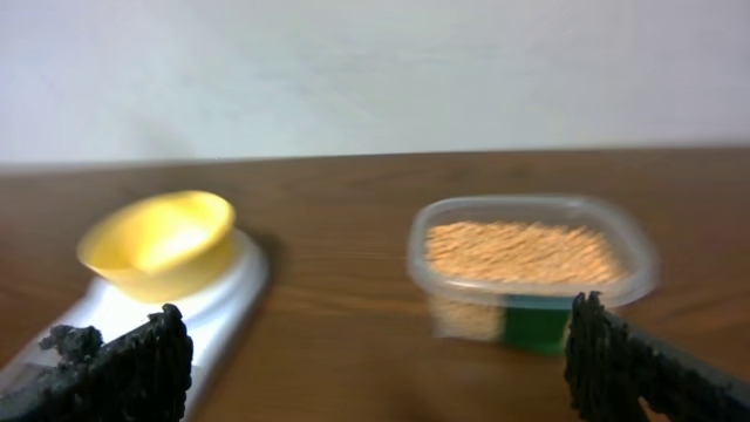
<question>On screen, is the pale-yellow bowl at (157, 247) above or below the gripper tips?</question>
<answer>Above</answer>
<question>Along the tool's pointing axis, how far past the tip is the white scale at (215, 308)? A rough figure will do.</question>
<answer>18 cm</answer>
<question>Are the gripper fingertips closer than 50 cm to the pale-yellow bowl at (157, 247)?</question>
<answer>Yes</answer>
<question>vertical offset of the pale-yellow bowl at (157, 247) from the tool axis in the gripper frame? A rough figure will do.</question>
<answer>Down 12 cm</answer>
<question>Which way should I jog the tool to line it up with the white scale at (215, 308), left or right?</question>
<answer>Left</answer>
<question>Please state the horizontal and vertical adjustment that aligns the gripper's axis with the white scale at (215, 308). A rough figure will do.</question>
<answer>Left 13 cm and down 14 cm</answer>
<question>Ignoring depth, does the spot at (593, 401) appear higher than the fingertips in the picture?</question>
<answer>No</answer>
